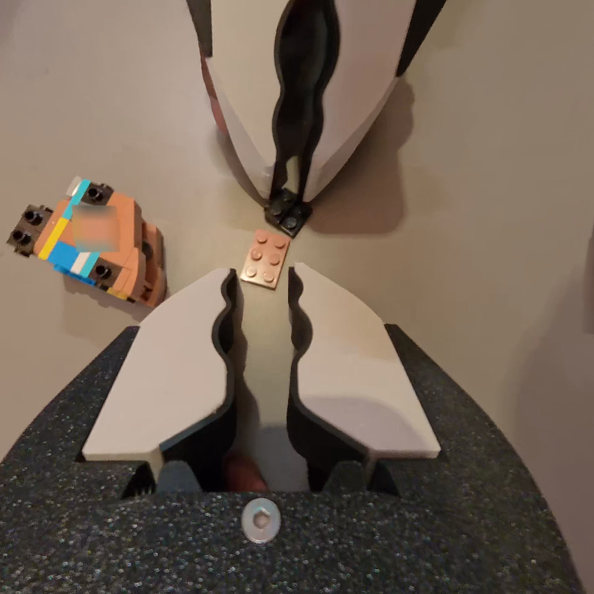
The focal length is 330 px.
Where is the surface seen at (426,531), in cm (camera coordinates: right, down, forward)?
(1.8, 3.4, 5.1)

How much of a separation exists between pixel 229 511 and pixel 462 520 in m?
0.037

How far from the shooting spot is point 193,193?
0.496 ft

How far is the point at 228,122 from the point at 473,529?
13.3 centimetres

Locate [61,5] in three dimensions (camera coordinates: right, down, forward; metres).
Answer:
(-0.126, -0.155, 0.163)

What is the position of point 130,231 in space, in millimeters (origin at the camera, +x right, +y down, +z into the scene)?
(-59, -23, 111)

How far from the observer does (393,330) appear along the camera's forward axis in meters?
0.095

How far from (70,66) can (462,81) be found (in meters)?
0.198

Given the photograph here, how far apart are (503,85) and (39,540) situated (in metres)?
0.238

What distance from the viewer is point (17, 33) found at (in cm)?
15.8

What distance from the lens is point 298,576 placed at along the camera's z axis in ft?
0.147

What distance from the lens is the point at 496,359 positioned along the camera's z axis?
14.9 centimetres

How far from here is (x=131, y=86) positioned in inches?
6.24

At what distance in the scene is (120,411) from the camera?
0.222 ft

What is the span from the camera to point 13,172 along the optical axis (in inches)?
5.69

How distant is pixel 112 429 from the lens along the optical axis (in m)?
0.064
